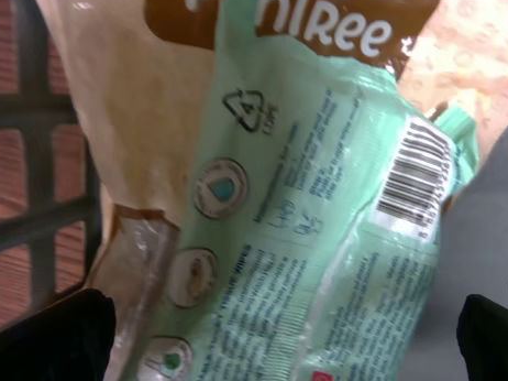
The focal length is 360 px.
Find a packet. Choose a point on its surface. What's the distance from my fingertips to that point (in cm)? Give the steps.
Where the fingertips would meet: pixel (279, 310), depth ≈ 9.5 cm
Packet: pixel (329, 172), depth ≈ 8.4 cm
Forward = object depth - fingertip depth = 8.4 - 9.5 = -1.1 cm
Right of the fingertips ≈ 1.2 cm
Down from the fingertips ≈ -3.6 cm
Distance = √(forward² + right² + down²) = √((-1.1)² + 1.2² + (-3.6)²) = 4.0 cm
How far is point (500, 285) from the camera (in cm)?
13.0
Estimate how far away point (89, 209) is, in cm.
13.2
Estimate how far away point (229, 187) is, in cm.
8.4
